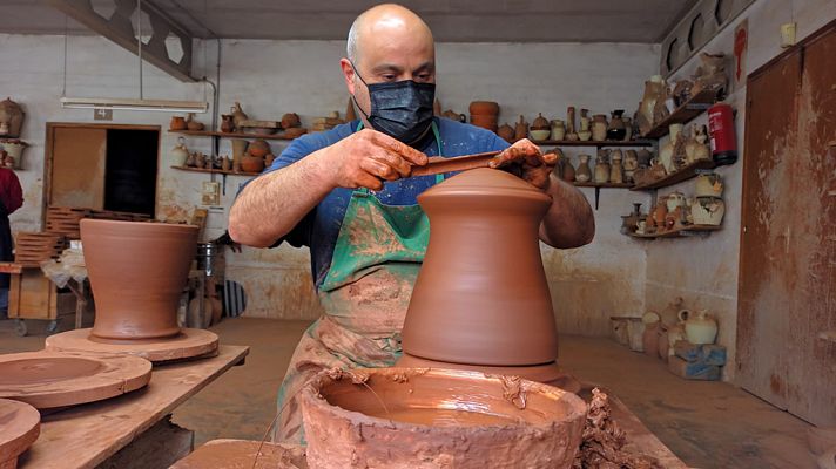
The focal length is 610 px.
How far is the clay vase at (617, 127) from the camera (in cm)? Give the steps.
Edges: (616, 109), (616, 141)
Physical size ≈ 39.0 cm
Size in pixels = 141 - 109 = 32 px
Distance = focal length × physical size / size in pixels = 610 × 39.0 / 32 = 743.4 cm
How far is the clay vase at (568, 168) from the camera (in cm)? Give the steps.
Edges: (568, 157), (568, 182)
Physical size ≈ 31.2 cm
Size in pixels = 182 - 157 = 25 px
Distance = focal length × physical size / size in pixels = 610 × 31.2 / 25 = 761.3 cm
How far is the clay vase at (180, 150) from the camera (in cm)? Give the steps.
Edges: (180, 136), (179, 167)
Physical size ≈ 40.1 cm
Size in pixels = √((180 - 179)² + (167 - 136)²) = 31 px
Distance = focal length × physical size / size in pixels = 610 × 40.1 / 31 = 789.1 cm
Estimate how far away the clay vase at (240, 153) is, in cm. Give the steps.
Edges: (239, 138), (239, 168)
Physical size ≈ 38.6 cm
Size in pixels = 168 - 138 = 30 px
Distance = focal length × physical size / size in pixels = 610 × 38.6 / 30 = 784.9 cm
